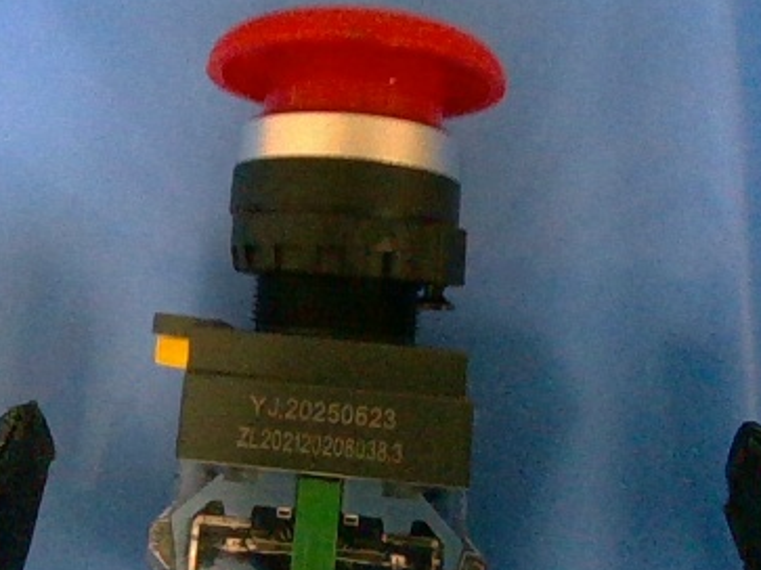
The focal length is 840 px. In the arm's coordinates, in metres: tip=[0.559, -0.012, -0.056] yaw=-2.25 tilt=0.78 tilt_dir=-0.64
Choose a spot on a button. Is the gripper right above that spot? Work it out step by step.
Button: pixel (323, 355)
Where the gripper would land: (370, 414)
Gap right in the image ≈ -0.006 m
Gap up in the image ≈ 0.006 m
Image right, in the arm's axes = (cos(yaw), sin(yaw)) = (cos(-2.25), sin(-2.25)) = (-0.628, -0.778)
Image up, in the arm's axes = (-sin(yaw), cos(yaw)) = (0.778, -0.628)
Move = gap right × image right + gap up × image up = -0.006 × (-0.628, -0.778) + 0.006 × (0.778, -0.628) = (0.008, 0.001) m
Target = tip + move = (0.559, -0.012) + (0.008, 0.001) = (0.567, -0.011) m
Length of the move = √(0.008² + 0.001²) = 0.008 m
Lined up (within 0.02 m)? 0.008 < 0.02, so yes
